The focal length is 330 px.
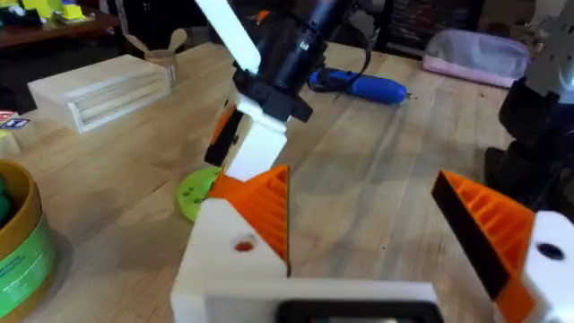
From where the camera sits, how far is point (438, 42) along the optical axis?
808mm

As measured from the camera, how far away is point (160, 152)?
1.599ft

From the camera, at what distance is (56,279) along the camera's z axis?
31.4cm

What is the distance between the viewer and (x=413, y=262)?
35.4 cm

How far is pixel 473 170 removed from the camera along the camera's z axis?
0.502m

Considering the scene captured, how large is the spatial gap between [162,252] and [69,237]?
0.106m

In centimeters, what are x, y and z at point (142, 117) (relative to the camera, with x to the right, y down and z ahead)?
(-24.9, -8.3, 57.0)

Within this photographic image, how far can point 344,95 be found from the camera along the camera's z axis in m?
0.691

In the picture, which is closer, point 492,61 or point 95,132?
point 95,132

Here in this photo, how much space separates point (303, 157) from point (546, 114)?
0.966 feet

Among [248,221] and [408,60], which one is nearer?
[248,221]

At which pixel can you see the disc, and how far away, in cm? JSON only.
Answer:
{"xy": [194, 194], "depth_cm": 39.0}

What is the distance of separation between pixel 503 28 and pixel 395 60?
1224 millimetres

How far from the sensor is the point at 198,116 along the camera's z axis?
0.584m

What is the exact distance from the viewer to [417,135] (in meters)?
0.574

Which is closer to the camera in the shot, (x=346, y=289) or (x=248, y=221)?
(x=346, y=289)

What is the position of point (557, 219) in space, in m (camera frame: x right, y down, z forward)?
(0.101, 0.020, 0.121)

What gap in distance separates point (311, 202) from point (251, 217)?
0.301 m

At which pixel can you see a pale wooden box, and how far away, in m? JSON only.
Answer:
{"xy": [99, 90], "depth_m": 0.546}
